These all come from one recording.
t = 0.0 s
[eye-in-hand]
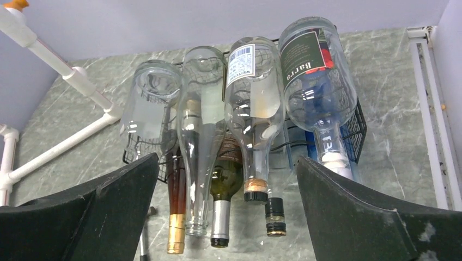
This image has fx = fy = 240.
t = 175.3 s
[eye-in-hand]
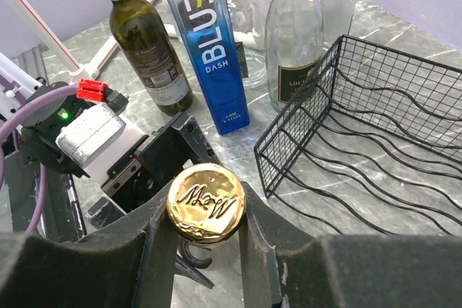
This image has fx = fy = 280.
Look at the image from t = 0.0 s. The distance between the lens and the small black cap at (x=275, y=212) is 35.1 cm.
